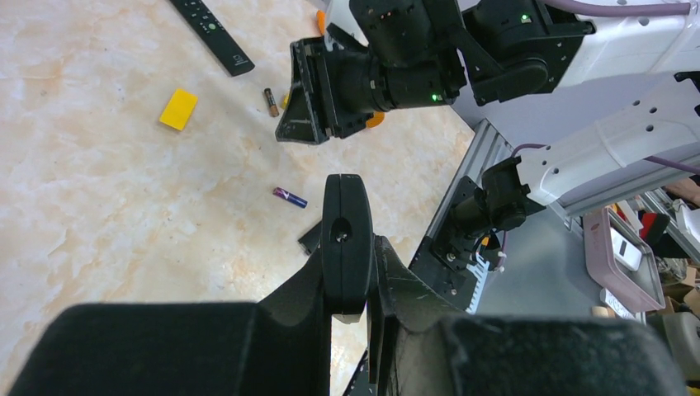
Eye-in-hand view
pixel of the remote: (213, 36)
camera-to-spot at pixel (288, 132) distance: 40.4 cm
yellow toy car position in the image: No yellow toy car in view
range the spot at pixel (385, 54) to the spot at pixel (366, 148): 29.5 cm
